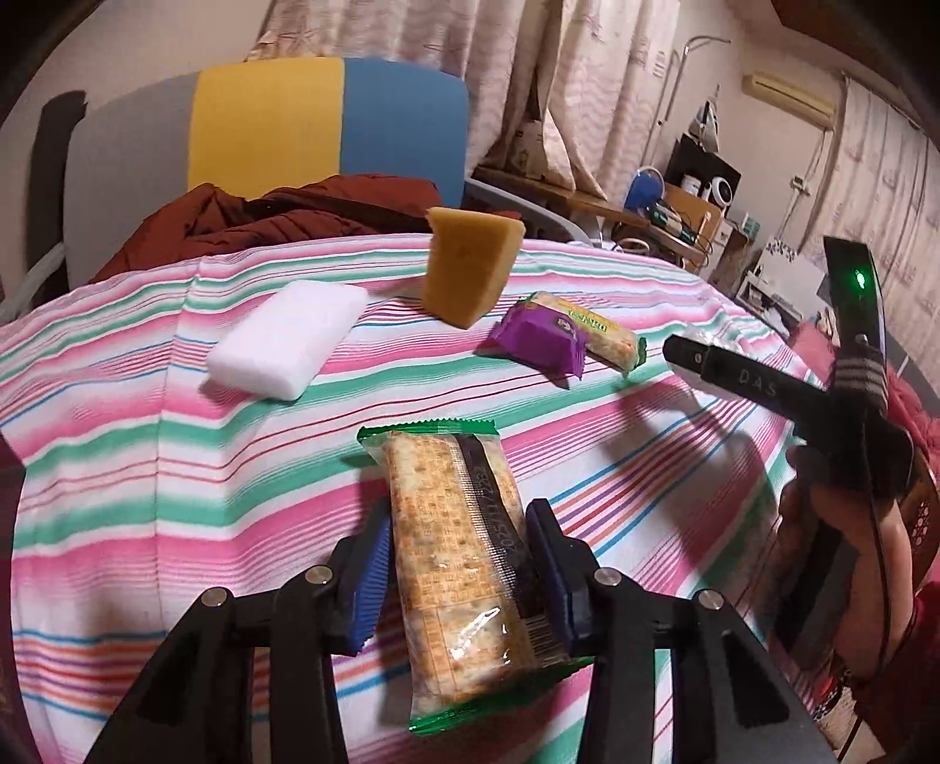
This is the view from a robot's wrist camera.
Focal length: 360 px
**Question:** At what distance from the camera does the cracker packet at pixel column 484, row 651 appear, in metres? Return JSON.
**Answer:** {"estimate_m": 0.077}

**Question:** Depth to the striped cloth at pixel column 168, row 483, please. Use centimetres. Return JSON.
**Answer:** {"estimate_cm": 11.2}

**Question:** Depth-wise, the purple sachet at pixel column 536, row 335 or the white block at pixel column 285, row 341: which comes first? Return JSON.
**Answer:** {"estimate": "white block"}

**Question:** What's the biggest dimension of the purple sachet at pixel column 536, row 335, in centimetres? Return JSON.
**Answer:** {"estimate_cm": 5.8}

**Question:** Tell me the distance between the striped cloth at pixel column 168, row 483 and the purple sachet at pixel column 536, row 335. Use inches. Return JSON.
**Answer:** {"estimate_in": 8.4}

